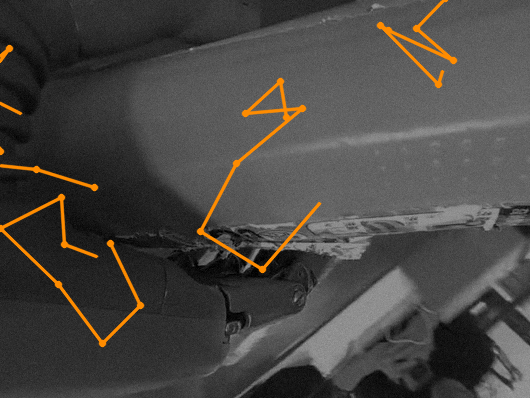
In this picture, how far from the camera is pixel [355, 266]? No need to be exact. about 63 centimeters
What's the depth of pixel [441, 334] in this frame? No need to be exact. about 135 centimeters
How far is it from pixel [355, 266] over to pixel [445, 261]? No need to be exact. about 24 centimeters
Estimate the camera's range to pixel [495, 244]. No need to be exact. about 71 centimeters
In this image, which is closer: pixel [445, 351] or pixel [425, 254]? pixel [425, 254]
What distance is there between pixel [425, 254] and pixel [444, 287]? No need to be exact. about 8 centimeters
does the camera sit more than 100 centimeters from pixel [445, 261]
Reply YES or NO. NO
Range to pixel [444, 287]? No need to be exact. about 72 centimeters
